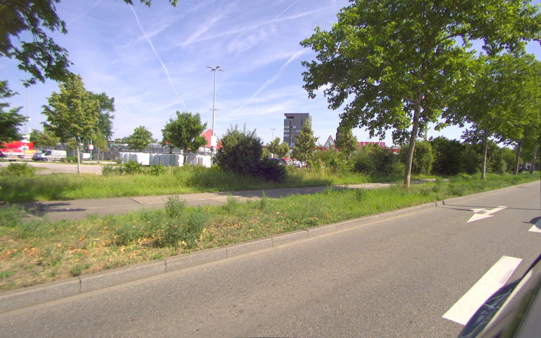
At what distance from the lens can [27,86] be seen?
7198 mm

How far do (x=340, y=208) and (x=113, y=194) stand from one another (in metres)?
8.46

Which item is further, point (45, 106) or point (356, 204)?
point (45, 106)

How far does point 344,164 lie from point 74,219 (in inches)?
747

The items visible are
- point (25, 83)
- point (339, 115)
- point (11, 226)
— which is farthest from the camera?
point (339, 115)

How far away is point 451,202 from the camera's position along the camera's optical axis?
37.9 ft

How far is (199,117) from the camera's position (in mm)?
36863

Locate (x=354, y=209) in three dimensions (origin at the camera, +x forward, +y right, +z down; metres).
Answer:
(7.93, 2.48, 1.18)

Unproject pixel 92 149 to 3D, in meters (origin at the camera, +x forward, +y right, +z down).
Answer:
(78.54, -48.97, -4.39)

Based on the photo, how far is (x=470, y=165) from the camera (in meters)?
42.7

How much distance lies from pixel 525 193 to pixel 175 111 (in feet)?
112

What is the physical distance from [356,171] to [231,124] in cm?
1232

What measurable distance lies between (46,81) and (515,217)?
13.7 metres

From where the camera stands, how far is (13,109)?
10680mm

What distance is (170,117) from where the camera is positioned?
117 ft

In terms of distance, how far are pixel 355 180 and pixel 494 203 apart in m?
10.5

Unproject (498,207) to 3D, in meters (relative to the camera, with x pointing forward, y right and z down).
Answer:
(10.32, 8.56, 1.47)

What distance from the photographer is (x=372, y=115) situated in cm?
1502

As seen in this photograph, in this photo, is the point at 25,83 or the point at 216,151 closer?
the point at 25,83

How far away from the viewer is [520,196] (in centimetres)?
1401

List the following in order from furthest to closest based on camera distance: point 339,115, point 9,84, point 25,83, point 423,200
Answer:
point 339,115
point 9,84
point 423,200
point 25,83

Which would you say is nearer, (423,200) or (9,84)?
(423,200)

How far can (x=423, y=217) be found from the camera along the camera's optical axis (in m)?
8.09
